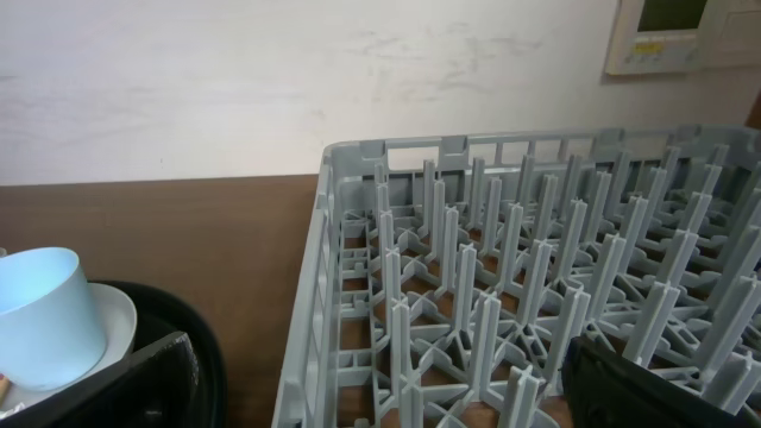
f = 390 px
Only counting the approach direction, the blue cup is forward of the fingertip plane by 12.6 centimeters.
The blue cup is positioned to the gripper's left.
